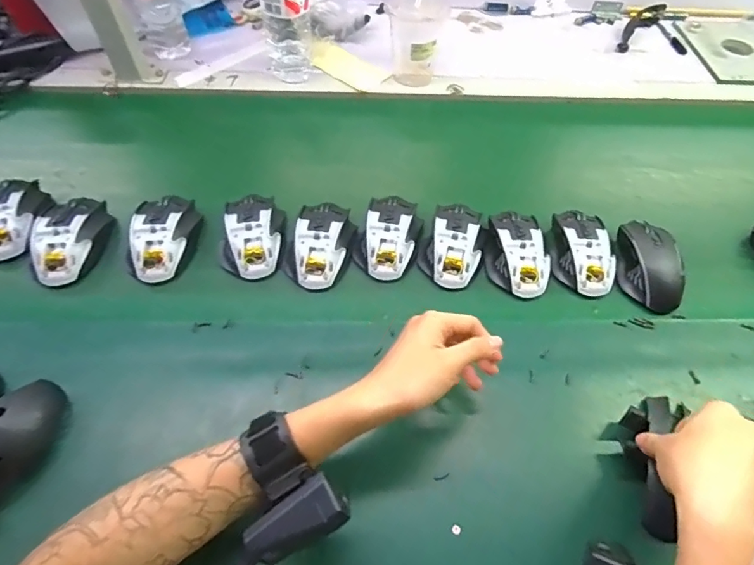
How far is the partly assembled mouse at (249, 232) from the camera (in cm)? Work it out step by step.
Endpoints: (253, 194), (253, 281)
Real size ≈ 10.2 cm
Apparent size = 281 - 194 = 87 px
Focal length ≈ 490 px
Distance from the camera = focal length · real size / apparent size = 490 · 10.2 / 87 = 57.4 cm
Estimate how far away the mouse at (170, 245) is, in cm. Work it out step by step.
Endpoints: (166, 196), (166, 282)
Real size ≈ 10.0 cm
Apparent size = 282 - 196 = 86 px
Distance from the camera = focal length · real size / apparent size = 490 · 10.0 / 86 = 57.0 cm
